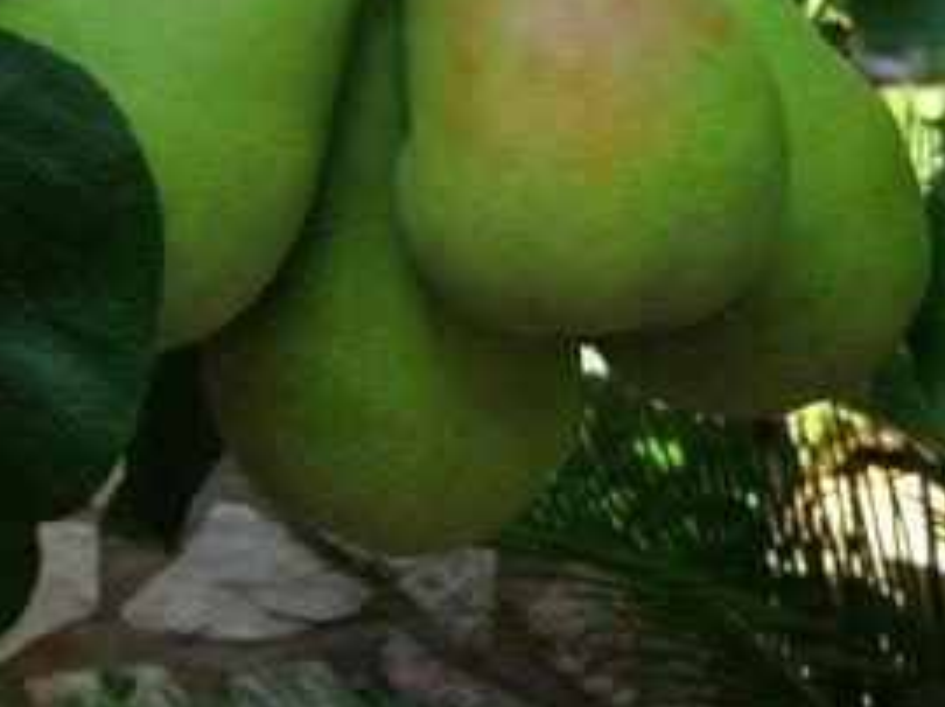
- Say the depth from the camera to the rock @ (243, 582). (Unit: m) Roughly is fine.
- About 2.92 metres.
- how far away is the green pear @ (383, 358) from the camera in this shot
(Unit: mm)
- About 617 millimetres.
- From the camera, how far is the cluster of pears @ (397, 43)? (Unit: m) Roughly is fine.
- About 0.63 metres.
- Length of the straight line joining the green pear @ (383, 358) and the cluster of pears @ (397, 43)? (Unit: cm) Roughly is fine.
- About 5 centimetres.
